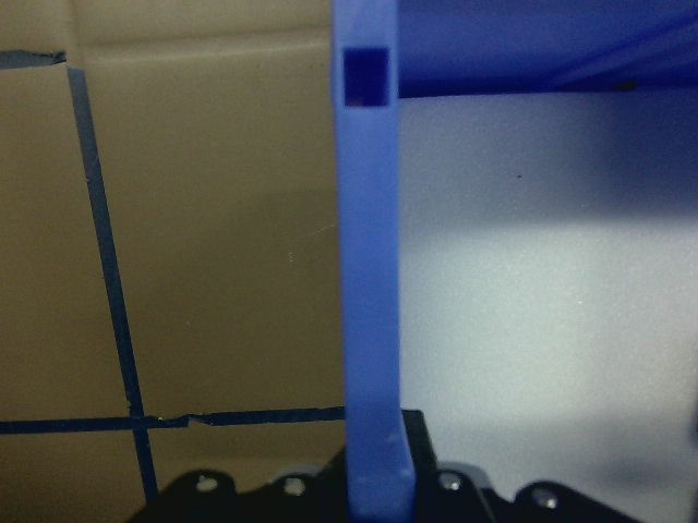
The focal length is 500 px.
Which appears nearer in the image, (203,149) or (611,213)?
(611,213)

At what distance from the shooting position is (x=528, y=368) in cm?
28.9

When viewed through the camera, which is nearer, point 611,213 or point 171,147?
point 611,213

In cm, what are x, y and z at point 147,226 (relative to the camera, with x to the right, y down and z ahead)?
(-12.8, -2.2, 31.5)

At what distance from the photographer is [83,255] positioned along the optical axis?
320 mm

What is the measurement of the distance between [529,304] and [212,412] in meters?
0.217

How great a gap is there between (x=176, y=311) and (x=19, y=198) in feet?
0.388

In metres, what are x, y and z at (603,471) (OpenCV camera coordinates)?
(0.151, 0.127, 0.303)

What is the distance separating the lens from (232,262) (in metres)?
0.318

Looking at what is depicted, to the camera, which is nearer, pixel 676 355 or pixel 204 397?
pixel 676 355

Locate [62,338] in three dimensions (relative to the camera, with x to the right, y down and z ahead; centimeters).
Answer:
(-19.2, 5.1, 33.2)

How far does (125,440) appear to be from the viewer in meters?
0.347

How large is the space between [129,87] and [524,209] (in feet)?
0.778

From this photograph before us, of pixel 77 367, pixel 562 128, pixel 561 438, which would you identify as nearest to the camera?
pixel 562 128

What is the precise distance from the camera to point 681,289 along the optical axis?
27.7cm

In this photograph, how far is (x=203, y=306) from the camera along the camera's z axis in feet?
1.066

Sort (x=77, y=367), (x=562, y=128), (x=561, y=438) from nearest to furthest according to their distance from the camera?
(x=562, y=128) → (x=561, y=438) → (x=77, y=367)

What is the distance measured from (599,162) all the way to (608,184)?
0.013 metres

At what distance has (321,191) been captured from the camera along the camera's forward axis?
0.307 metres

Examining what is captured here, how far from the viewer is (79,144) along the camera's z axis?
12.01 inches

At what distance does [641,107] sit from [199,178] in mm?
248

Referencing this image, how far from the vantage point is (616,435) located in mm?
298
